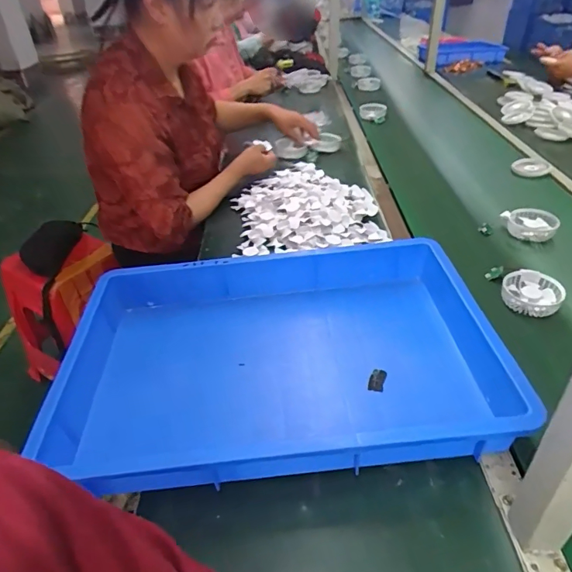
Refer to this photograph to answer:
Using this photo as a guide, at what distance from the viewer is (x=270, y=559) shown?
466mm

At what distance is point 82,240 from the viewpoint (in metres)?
1.30

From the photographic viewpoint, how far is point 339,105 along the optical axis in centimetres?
158.9

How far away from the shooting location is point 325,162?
3.957 feet

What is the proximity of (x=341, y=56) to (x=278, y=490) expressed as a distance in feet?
6.95

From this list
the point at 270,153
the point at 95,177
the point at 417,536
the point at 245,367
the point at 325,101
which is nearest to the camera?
the point at 417,536

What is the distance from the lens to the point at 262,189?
1.06 m

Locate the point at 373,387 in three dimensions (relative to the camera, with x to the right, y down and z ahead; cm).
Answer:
(11.9, 13.8, 60.5)

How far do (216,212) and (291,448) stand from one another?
0.66 meters

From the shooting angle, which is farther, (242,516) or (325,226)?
(325,226)

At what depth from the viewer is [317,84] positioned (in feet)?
5.67

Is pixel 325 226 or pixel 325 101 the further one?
pixel 325 101

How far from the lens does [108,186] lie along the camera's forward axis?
1011 millimetres

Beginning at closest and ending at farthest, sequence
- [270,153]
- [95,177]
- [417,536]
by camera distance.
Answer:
1. [417,536]
2. [95,177]
3. [270,153]

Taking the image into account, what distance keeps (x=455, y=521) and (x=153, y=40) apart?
0.94 m

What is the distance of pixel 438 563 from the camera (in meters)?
0.45

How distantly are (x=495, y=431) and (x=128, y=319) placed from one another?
0.56 meters

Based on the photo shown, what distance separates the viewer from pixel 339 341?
0.68 meters

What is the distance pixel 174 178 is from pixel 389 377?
23.53 inches

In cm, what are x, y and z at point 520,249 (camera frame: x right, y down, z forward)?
(46.2, -7.2, 87.1)

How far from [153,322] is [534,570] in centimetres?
59.3

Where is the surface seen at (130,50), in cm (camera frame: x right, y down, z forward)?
(-30.3, -45.9, 86.2)

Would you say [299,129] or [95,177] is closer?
[95,177]
